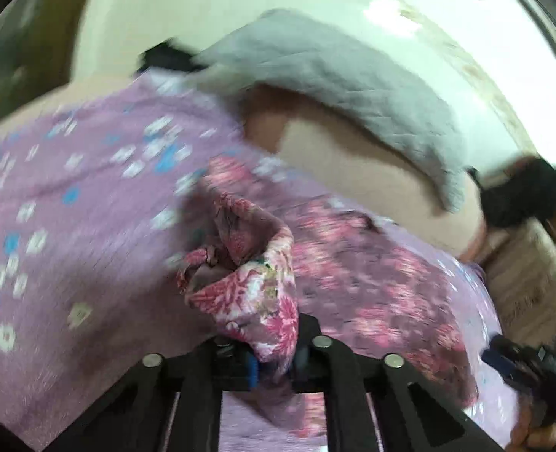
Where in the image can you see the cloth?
(255, 284)

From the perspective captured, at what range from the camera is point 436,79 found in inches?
20.80

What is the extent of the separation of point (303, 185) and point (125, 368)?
0.383 m

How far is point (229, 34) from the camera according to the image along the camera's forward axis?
329mm

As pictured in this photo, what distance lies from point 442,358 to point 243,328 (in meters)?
0.312

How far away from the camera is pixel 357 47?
1.290 ft

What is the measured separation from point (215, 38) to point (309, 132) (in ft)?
1.685

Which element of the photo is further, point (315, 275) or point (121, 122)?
point (121, 122)

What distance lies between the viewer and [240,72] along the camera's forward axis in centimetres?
52.3

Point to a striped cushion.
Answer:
[526,280]

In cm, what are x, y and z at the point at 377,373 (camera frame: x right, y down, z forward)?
(3.5, 5.0, 6.4)

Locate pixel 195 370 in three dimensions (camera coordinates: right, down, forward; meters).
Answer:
(-0.026, 0.045, 0.060)

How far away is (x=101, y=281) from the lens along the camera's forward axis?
15.1 cm

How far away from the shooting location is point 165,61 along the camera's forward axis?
48.5 cm

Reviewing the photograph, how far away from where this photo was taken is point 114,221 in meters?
0.196

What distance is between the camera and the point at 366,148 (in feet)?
1.499

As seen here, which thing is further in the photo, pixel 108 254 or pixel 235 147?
pixel 235 147

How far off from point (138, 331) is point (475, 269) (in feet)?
2.983

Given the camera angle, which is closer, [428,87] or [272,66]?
[272,66]
